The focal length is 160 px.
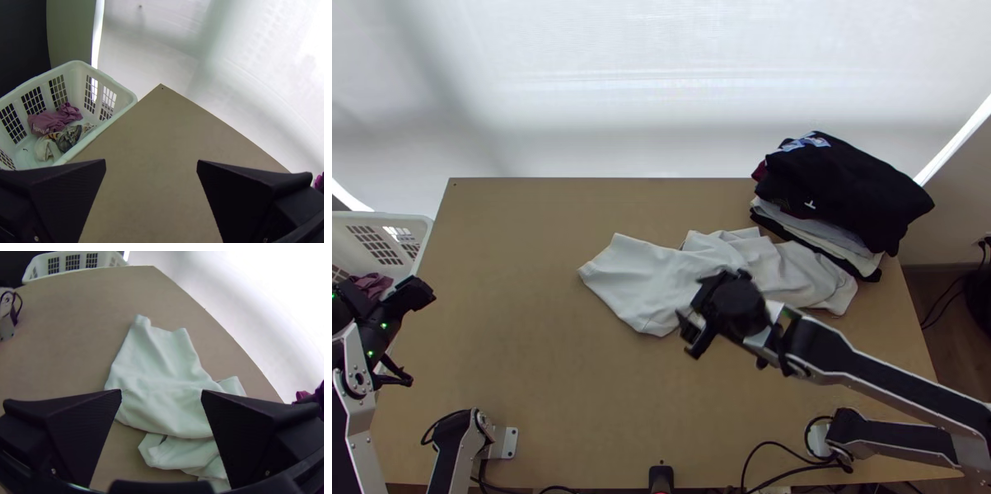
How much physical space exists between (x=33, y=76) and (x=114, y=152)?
3.753 feet

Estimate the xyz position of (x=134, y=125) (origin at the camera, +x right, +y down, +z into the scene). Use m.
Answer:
(-0.080, 0.011, 0.453)

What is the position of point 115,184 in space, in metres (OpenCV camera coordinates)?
(-0.105, 0.144, 0.324)

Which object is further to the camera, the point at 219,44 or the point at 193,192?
the point at 219,44

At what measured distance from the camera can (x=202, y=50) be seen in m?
0.521

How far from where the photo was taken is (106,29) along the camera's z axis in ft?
2.051

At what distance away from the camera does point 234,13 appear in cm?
38.1

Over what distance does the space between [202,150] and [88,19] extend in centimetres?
79.7

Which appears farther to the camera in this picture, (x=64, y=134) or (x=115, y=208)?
(x=64, y=134)

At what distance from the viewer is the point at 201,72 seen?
580mm

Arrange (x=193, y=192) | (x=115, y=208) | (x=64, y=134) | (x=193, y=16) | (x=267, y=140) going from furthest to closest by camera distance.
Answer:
1. (x=267, y=140)
2. (x=64, y=134)
3. (x=193, y=16)
4. (x=193, y=192)
5. (x=115, y=208)

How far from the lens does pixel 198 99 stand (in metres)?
0.660

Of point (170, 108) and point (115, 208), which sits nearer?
point (115, 208)

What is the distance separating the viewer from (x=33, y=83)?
0.455 metres

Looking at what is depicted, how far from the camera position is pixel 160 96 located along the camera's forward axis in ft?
1.891

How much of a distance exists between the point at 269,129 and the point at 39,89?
1.014 metres

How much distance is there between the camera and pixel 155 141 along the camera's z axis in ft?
1.437

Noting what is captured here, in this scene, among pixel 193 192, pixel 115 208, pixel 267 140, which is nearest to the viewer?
pixel 115 208

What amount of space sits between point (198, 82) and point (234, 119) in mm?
225

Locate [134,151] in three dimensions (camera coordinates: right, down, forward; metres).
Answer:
(-0.070, 0.079, 0.395)

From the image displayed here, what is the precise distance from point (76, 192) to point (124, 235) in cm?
27.9

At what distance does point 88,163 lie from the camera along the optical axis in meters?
0.078

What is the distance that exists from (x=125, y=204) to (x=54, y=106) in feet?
1.982
